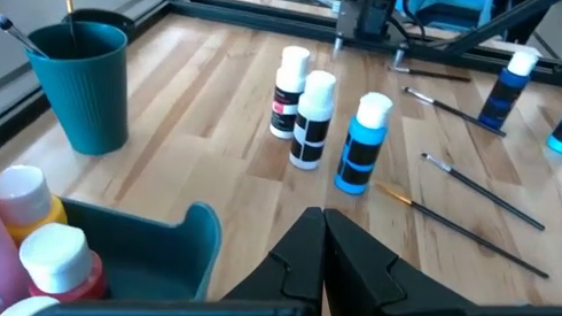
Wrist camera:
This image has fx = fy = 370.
is the spot at pixel 143,229 nearer to camera compared to the spot at pixel 363,21
Write 1 for yes and 0 for no.
1
How big is the depth gap between the spot at pixel 440,269 and the spot at pixel 391,275?
About 0.245 m
What is the distance between the camera and the spot at pixel 55,87?
About 0.314 m
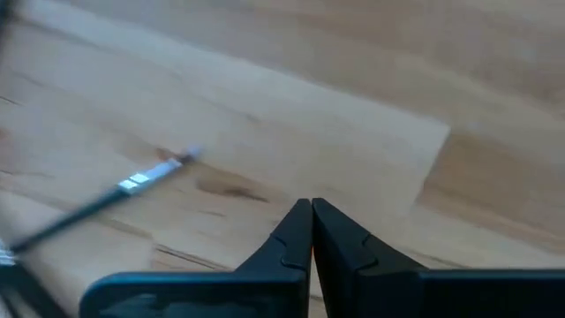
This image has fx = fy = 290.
is the spot at pixel 26,182 nearer to camera compared to the spot at pixel 244,48
Write 1 for yes and 0 for no.
0
How big is the depth gap between the spot at pixel 136,246 and the spot at pixel 529,135?
About 0.044 m
What is the distance between the camera and the spot at pixel 546,49?
About 0.086 m
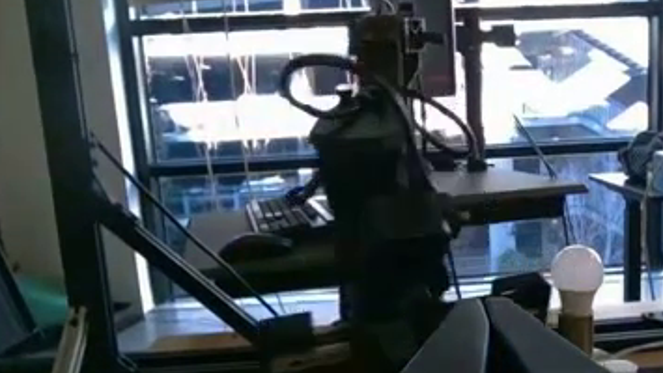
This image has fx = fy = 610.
What is the distance between the camera and the spot at pixel 45,206?
About 3.807 m
